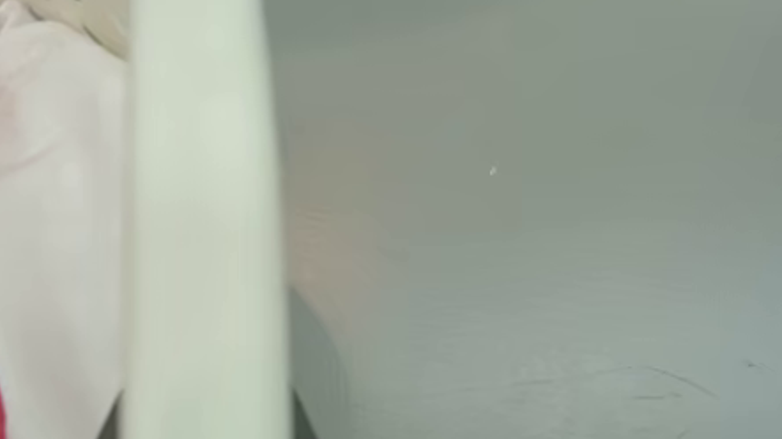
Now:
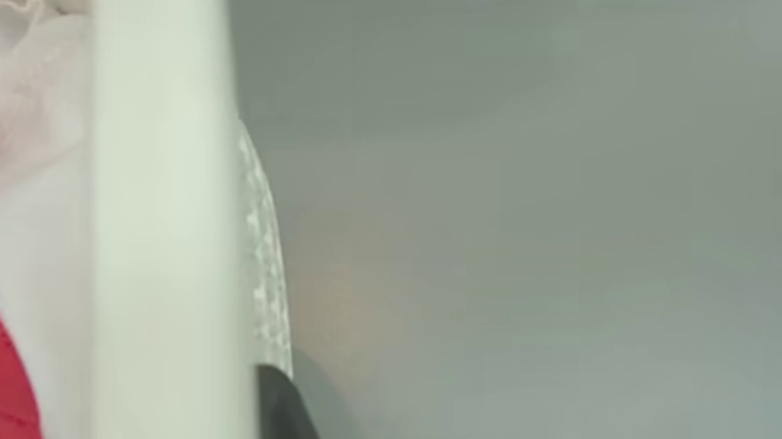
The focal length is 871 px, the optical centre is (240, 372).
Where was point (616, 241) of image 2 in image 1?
[535, 307]
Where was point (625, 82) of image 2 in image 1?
[547, 144]
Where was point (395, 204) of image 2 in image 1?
[318, 262]
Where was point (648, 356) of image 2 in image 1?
[563, 424]
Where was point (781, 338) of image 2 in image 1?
[691, 409]
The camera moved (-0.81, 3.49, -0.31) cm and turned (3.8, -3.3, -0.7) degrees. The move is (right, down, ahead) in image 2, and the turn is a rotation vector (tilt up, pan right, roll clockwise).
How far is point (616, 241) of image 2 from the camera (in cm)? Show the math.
Match in image 1: (535, 307)
Lens distortion: small
With the camera's turn undone = (535, 307) rotated by (-3.8, 3.3, 0.7) degrees = (592, 368)
Parallax in y = 368 - 241 = 127 px
Pixels from centre = 368 - 372 = -4 px
Depth = (focal length * move down - pixels from centre * move ahead) / parallax = (871 * 3.49 - (-4) * (-0.31)) / 127 = (3039.79 - 1.24) / 127 = 3038.55 / 127 = 23.9 cm
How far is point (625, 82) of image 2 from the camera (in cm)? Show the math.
Match in image 1: (547, 144)
Lens distortion: small
With the camera's turn undone = (547, 144) rotated by (-3.8, 3.3, 0.7) degrees = (602, 204)
Parallax in y = 204 - 82 = 122 px
Pixels from centre = 204 - 372 = -168 px
Depth = (focal length * move down - pixels from centre * move ahead) / parallax = (871 * 3.49 - (-168) * (-0.31)) / 122 = (3039.79 - 52.08) / 122 = 2987.71 / 122 = 24.5 cm
